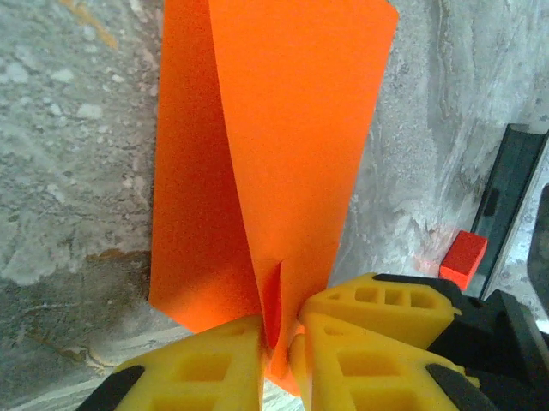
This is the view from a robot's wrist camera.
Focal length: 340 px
the point at (528,294) range from camera:
608 mm
d(the point at (100,222), the point at (463,102)):
258 mm
range to the point at (100,222):
75 mm
the point at (495,315) observed depth:
142 mm
the point at (151,101) observed depth:
74 mm
real distance the point at (495,315) to the point at (142,72):
160 mm
the point at (306,193) distance from the point at (151,101):
64 mm
depth of the point at (306,193):
122 mm
